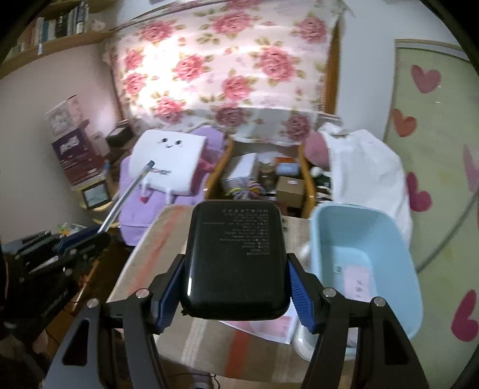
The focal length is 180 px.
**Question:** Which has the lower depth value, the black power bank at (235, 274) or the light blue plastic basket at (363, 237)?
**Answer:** black power bank

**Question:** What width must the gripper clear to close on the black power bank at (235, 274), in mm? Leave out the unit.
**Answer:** 57

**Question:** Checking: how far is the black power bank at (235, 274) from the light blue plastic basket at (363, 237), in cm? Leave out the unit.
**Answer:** 49.4

